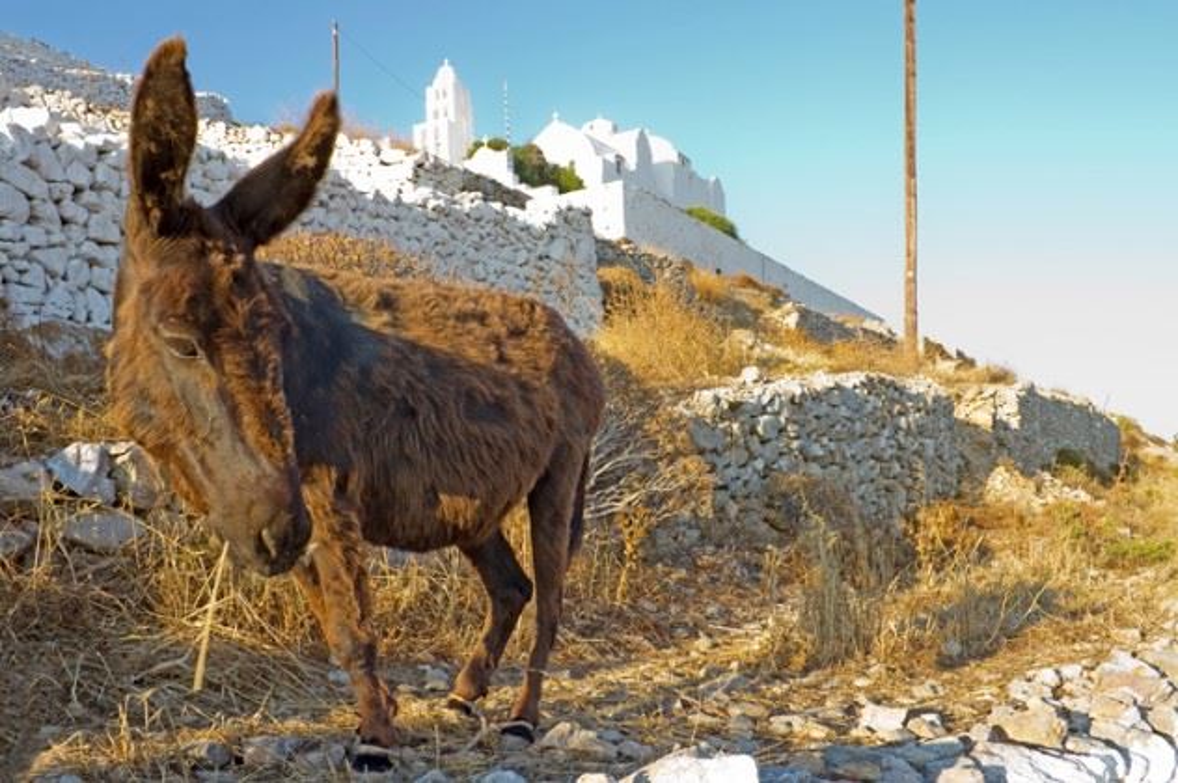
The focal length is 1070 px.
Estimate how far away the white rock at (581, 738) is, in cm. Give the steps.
Edges: (537, 740), (617, 756)
Real span ≈ 29.4 cm
Apparent span = √((617 − 537)² + (756 − 740)²) = 82 px
Depth = focal length × real span / apparent span = 1070 × 29.4 / 82 = 383.6 cm
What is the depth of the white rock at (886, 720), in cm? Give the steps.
Edges: (858, 715), (906, 722)
Real span ≈ 20.8 cm
Apparent span = √((906 − 858)² + (722 − 715)²) = 49 px
Depth = focal length × real span / apparent span = 1070 × 20.8 / 49 = 454.2 cm
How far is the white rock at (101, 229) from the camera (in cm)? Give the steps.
Edges: (86, 229), (120, 229)
Real span ≈ 32.3 cm
Apparent span = 120 − 86 = 34 px
Depth = focal length × real span / apparent span = 1070 × 32.3 / 34 = 1016.5 cm
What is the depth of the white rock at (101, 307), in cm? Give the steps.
Edges: (96, 289), (97, 326)
Real span ≈ 33.5 cm
Apparent span = √((97 − 96)² + (326 − 289)²) = 37 px
Depth = focal length × real span / apparent span = 1070 × 33.5 / 37 = 968.8 cm
